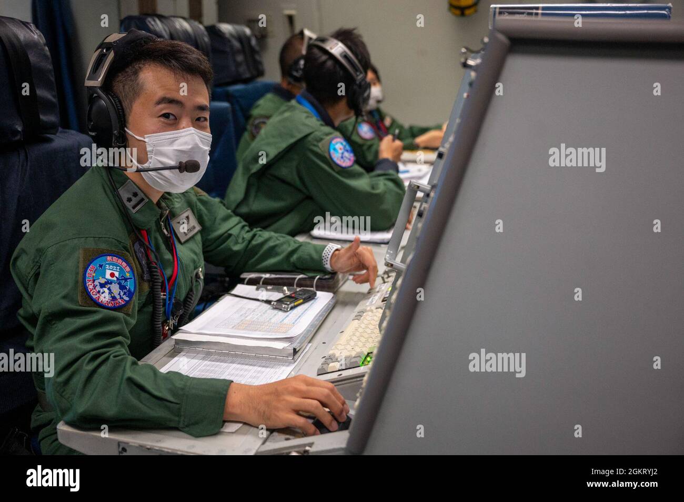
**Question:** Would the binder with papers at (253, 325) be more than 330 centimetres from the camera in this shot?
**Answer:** no

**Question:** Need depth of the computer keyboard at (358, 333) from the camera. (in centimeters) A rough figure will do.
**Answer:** 171

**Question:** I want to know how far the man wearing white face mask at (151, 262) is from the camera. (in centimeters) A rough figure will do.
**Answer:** 170

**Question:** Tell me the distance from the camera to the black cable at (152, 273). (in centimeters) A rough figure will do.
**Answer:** 170

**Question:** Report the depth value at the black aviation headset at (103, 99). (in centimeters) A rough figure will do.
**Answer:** 166

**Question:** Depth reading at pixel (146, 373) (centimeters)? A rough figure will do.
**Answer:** 149

